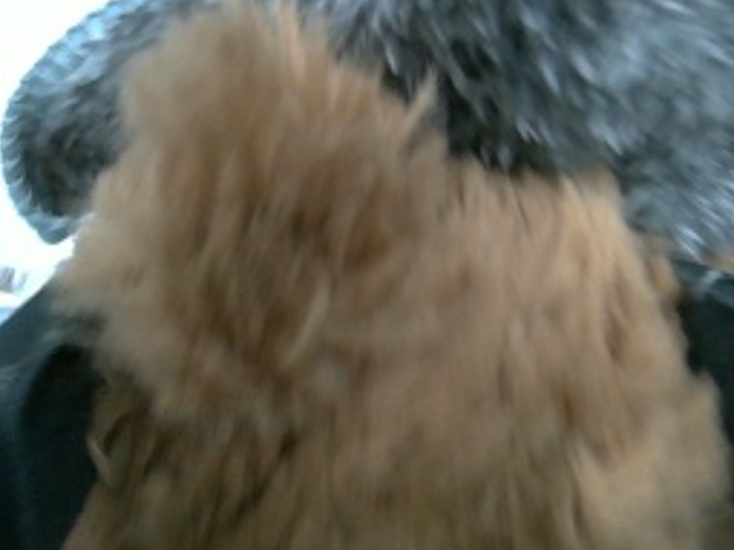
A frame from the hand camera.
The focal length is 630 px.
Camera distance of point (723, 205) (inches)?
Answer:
3.9 inches
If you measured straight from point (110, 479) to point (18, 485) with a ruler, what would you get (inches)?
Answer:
0.6 inches
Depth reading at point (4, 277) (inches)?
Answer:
9.6 inches
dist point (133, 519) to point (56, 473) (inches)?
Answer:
0.5 inches
